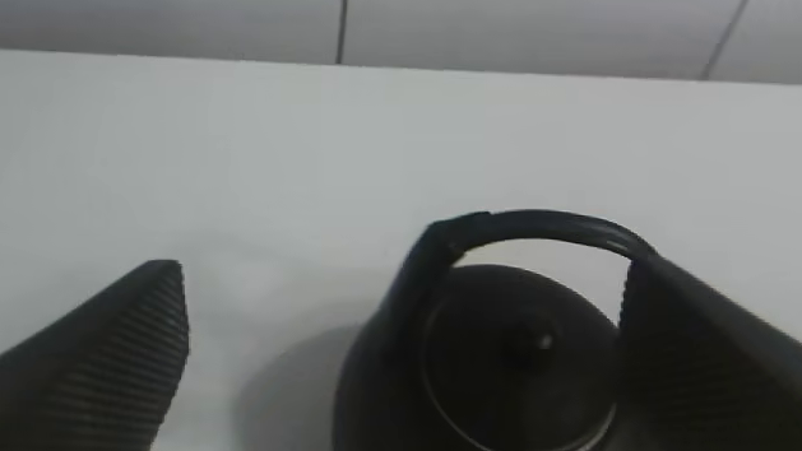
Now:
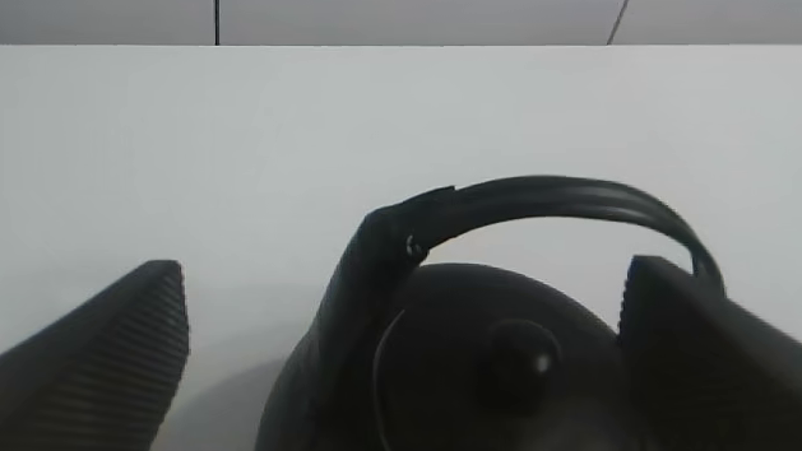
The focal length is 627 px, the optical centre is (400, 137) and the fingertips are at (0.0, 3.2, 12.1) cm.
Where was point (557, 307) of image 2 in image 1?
[563, 300]
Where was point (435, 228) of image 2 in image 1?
[471, 238]
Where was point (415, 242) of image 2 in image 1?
[456, 246]
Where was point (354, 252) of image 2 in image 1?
[416, 250]
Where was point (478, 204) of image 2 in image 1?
[504, 225]
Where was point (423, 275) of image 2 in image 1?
[461, 272]
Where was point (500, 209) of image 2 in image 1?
[519, 230]
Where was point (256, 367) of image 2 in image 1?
[340, 327]
